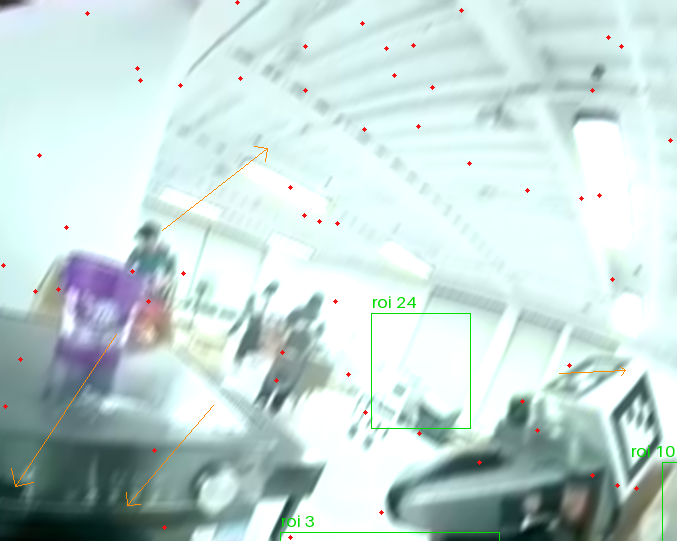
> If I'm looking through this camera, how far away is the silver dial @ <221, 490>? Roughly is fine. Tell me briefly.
Maybe 0.4 m.
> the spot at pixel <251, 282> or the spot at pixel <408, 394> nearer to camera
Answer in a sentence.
The spot at pixel <408, 394> is closer to the camera.
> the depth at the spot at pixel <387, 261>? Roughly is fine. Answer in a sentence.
The depth is 6.4 m.
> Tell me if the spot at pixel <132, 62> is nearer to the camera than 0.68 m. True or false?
False.
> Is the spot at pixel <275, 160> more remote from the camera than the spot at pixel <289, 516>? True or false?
True.
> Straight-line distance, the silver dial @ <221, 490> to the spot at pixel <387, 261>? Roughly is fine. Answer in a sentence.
I get 6.1 m.
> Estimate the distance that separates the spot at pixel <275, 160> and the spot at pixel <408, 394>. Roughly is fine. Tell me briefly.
3.8 m
